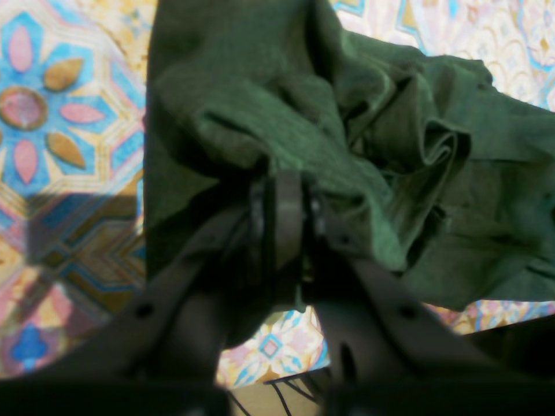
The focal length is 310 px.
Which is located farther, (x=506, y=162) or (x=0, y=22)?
(x=506, y=162)

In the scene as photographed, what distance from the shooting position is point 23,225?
0.14 m

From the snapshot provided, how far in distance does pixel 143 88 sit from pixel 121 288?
9.9 cm

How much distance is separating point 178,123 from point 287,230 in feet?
0.26

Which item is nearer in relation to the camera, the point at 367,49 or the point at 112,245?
the point at 112,245

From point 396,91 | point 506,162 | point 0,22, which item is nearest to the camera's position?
point 0,22

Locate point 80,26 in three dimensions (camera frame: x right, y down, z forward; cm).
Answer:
(-8.8, -8.1, 14.1)

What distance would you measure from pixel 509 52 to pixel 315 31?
0.20m

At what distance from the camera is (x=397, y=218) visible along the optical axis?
20.6 cm

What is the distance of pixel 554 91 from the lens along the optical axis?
29.0 cm

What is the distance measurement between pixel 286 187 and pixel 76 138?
0.356 ft

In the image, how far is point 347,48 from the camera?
17.1cm

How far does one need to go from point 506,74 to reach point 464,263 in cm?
16.4

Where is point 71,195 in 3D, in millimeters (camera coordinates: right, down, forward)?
(-96, -6, 148)

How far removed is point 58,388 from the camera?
41 mm

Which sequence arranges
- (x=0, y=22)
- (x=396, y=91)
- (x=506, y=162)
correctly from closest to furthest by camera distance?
(x=0, y=22) < (x=396, y=91) < (x=506, y=162)

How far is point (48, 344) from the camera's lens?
15.0cm

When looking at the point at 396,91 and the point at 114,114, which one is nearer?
the point at 114,114

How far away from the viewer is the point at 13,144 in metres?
0.14

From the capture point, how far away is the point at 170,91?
0.14m

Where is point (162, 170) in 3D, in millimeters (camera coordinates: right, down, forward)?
(-54, -18, 149)

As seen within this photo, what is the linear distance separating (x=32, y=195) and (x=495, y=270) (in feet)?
1.01

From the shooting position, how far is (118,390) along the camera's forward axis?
0.04m
